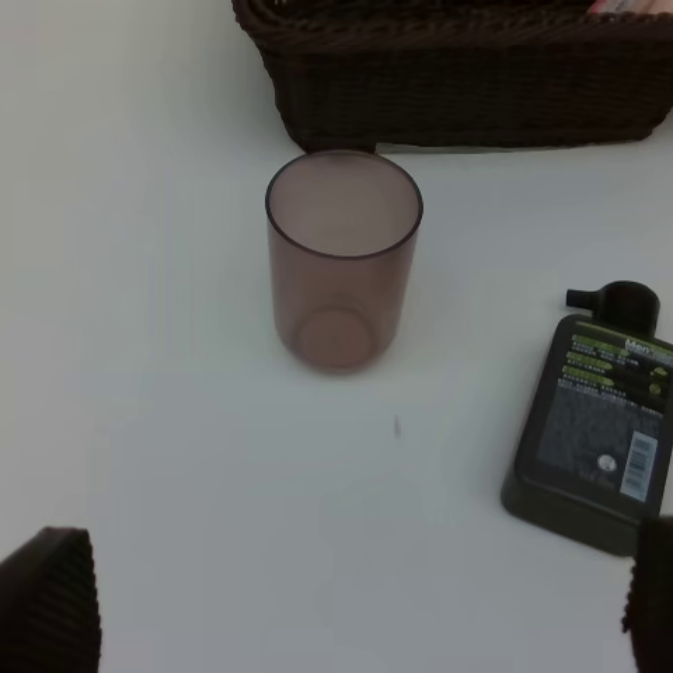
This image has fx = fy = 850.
Input: From the camera's viewpoint, would 'go left of the cup' be a good hint for finding the dark bottle at (588, 476)?
Output: no
Input: If pixel rows were numbered from the bottom of the photo upward, which of the cup or the dark bottle at (588, 476) would sit on a higher-numbered row?
Output: the cup
Input: Which side of the cup, left or right as the camera sees it, would you poke so that it slides farther from the dark bottle at (588, 476)?
Output: right
